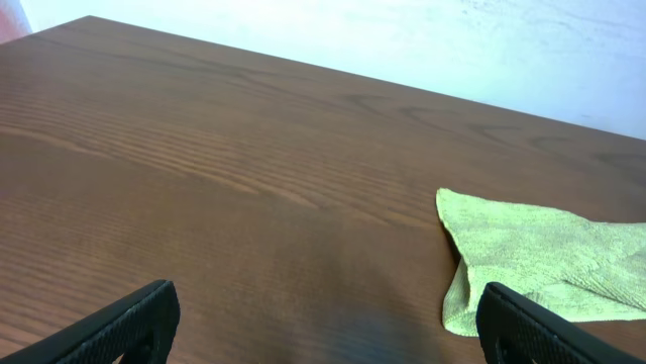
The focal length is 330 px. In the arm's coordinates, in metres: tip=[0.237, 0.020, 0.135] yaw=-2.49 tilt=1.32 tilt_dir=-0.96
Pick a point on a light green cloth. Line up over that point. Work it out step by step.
Light green cloth: at (568, 259)
Going straight down, the gripper lands: below the picture
Offset right in the picture ≈ 0.271 m
Offset up in the picture ≈ 0.147 m
Picture right, in the arm's axes = (cos(yaw), sin(yaw)) = (cos(-2.49), sin(-2.49)) = (-0.795, -0.606)
Picture up, in the arm's axes = (-sin(yaw), cos(yaw)) = (0.606, -0.795)
Move = offset right × picture right + offset up × picture up = 0.271 × (-0.795, -0.606) + 0.147 × (0.606, -0.795) = (-0.126, -0.281) m
New position = tip + move = (0.237, 0.020) + (-0.126, -0.281) = (0.111, -0.261) m
Distance to move = √((-0.126)² + (-0.281)²) = 0.308 m
Already lined up (within 0.02 m)? 0.308 ≥ 0.02, so no
